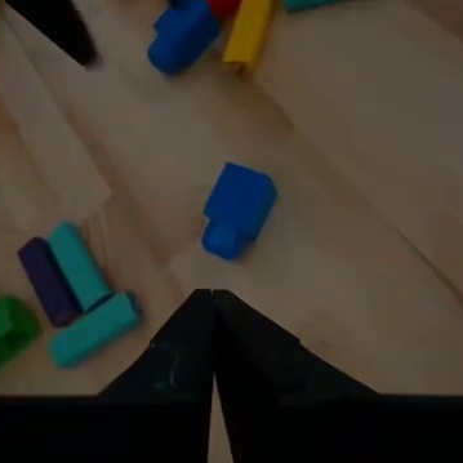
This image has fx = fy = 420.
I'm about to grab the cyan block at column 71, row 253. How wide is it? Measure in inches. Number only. 1.0
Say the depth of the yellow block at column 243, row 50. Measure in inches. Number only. 12.3
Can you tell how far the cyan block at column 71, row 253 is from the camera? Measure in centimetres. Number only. 33.0
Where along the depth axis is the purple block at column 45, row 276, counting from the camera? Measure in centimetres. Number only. 33.3
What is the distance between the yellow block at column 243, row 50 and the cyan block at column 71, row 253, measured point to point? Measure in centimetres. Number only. 20.3
